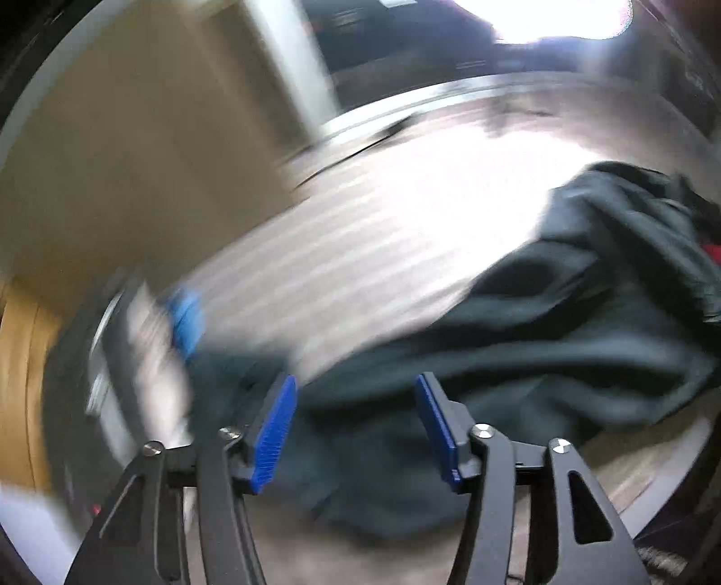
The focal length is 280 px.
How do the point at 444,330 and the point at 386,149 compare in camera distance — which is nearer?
the point at 444,330

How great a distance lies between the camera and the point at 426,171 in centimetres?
34.8

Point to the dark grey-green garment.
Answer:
[541, 324]

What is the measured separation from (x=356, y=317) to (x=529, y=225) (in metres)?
0.241

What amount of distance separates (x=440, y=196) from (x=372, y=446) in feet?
0.977

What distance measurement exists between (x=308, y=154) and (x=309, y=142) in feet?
0.107

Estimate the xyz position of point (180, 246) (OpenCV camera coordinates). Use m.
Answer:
(-0.254, -0.082, 0.334)

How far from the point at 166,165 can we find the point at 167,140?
0.034 m

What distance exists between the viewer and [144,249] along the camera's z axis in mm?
307

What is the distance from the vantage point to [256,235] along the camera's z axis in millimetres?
364

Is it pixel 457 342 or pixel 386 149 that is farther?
pixel 386 149

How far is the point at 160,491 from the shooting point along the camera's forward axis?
43mm

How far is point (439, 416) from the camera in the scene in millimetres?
79

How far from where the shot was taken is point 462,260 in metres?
0.285

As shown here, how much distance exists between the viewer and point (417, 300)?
278 mm

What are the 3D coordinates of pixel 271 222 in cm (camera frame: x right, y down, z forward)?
(-12.1, -11.5, 36.7)

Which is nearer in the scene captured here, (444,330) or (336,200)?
(444,330)

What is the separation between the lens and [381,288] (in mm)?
292
